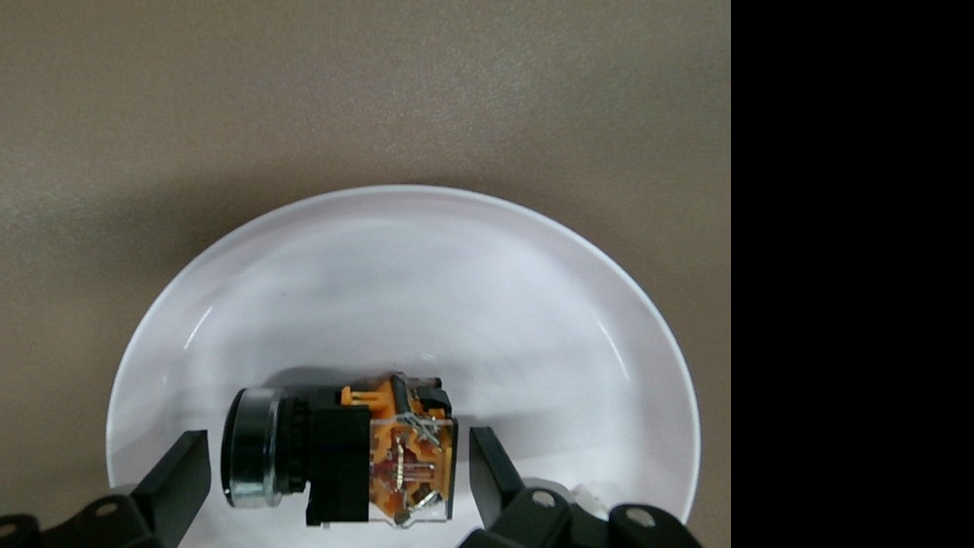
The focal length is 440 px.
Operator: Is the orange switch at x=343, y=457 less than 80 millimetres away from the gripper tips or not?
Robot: yep
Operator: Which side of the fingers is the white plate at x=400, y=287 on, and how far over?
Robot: right: 21 millimetres
